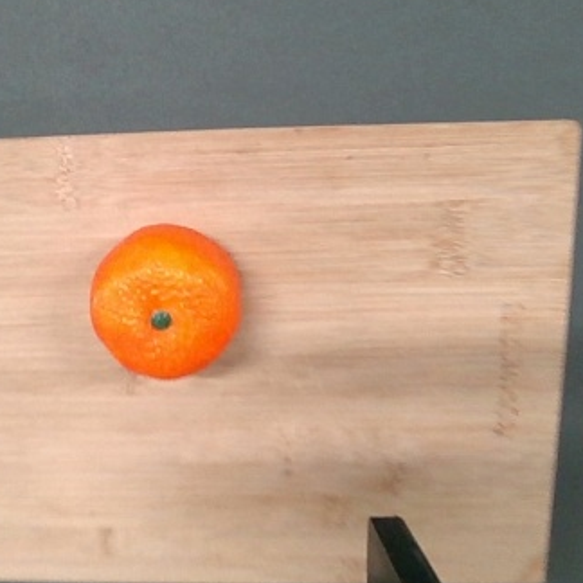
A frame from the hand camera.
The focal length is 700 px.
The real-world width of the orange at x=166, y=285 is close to 0.063 metres.
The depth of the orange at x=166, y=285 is 0.288 metres.
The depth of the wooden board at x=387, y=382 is 0.346 metres.
